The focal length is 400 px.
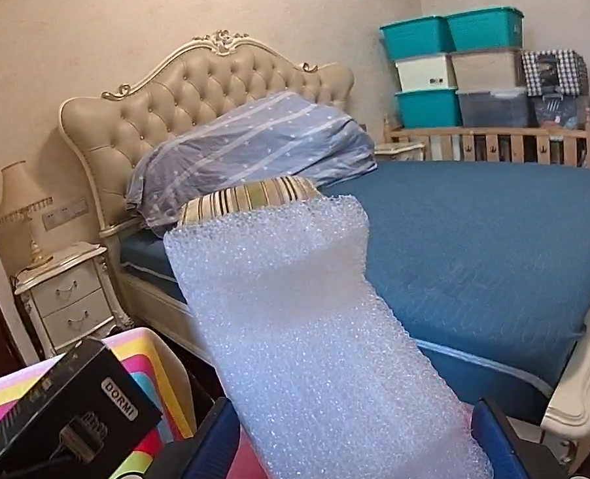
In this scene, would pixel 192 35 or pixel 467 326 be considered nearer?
pixel 467 326

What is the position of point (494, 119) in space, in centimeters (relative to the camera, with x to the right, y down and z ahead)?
(143.4, -95.5, 267.7)

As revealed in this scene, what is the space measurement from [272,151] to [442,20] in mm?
2012

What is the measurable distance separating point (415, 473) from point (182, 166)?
1.743 metres

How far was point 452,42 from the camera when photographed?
110.35 inches

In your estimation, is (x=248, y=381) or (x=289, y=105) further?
(x=289, y=105)

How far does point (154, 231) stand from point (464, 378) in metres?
1.385

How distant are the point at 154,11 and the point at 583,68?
2.847 m

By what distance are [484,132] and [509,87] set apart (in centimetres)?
42.0

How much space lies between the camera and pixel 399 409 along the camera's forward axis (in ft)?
0.349

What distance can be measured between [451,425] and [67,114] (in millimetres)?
2120

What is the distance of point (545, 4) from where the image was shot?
105.33 inches

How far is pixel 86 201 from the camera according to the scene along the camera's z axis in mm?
1921

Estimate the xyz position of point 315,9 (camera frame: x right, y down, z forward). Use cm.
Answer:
(9.0, -181.0, 279.6)

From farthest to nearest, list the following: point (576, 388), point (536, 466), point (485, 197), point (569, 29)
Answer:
point (569, 29) → point (485, 197) → point (576, 388) → point (536, 466)

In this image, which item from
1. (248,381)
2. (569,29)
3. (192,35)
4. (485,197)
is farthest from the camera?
(569,29)

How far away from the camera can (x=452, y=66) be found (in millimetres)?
2836

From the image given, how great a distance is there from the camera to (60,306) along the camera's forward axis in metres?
1.535

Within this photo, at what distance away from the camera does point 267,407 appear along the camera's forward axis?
105mm

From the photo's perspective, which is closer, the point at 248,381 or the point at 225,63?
the point at 248,381

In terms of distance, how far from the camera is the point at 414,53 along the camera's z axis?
300.8cm

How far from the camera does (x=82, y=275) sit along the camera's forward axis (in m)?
1.608

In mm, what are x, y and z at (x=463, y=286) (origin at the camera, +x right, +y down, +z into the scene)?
(307, 81, 692)
